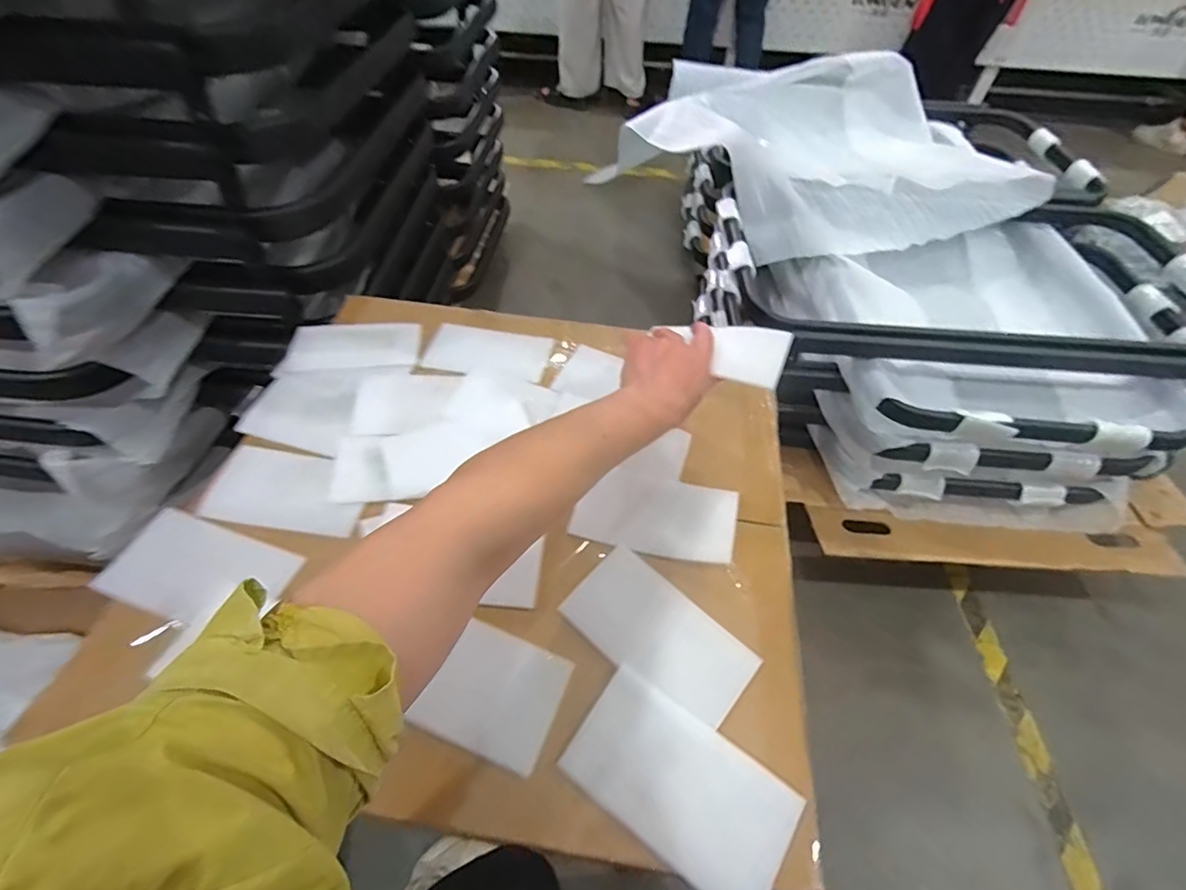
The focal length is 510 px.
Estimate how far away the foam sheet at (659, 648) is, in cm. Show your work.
Endpoints: (585, 577), (735, 703)
Actual span ~ 15.2 cm
Apparent span = sqrt((735 - 585)**2 + (703 - 577)**2) = 196 px
Depth = focal length * actual span / apparent span = 510 * 15.2 / 196 = 39.6 cm
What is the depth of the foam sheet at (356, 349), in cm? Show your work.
Endpoints: (286, 352), (420, 342)
Actual span ~ 15.6 cm
Apparent span = sqrt((420 - 286)**2 + (352 - 342)**2) = 134 px
Depth = focal length * actual span / apparent span = 510 * 15.6 / 134 = 59.4 cm
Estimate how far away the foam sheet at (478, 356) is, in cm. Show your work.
Endpoints: (427, 346), (547, 362)
Actual span ~ 14.2 cm
Apparent span = sqrt((547 - 427)**2 + (362 - 346)**2) = 121 px
Depth = focal length * actual span / apparent span = 510 * 14.2 / 121 = 59.9 cm
